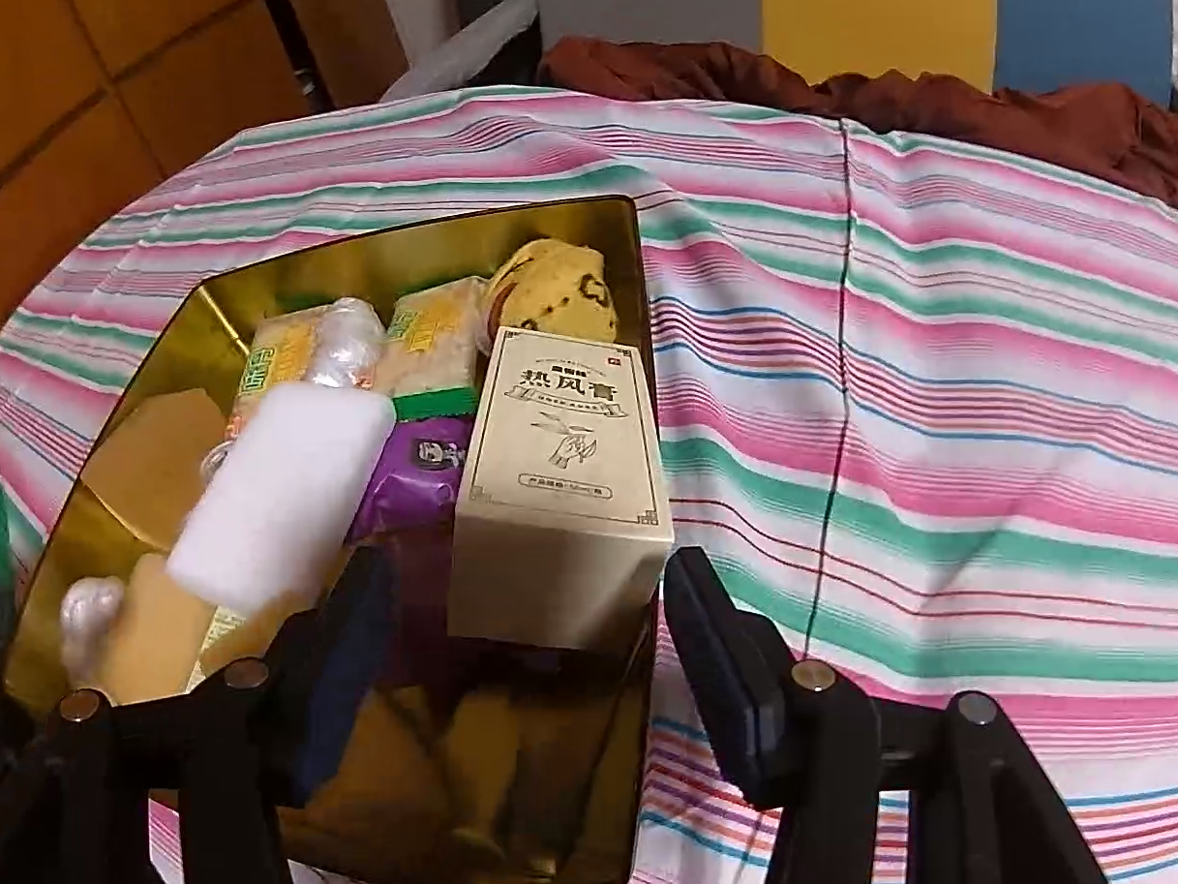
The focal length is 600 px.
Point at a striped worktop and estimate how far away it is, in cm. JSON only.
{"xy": [1025, 449], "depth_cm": 18.4}
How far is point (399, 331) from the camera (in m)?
0.28
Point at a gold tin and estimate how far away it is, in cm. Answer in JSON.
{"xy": [57, 556], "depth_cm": 21.7}
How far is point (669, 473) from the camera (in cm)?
21.6
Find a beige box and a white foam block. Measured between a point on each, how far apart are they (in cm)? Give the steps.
Beige box: pixel (565, 498), depth ≈ 12.0 cm
White foam block: pixel (285, 498), depth ≈ 19.5 cm
Offset in the image plane ≈ 9.3 cm
Depth offset = 19.5 - 12.0 = 7.5 cm
Distance = √(offset in the image plane² + depth offset²) = √(9.3² + 7.5²) = 11.9 cm
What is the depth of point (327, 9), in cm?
103.0
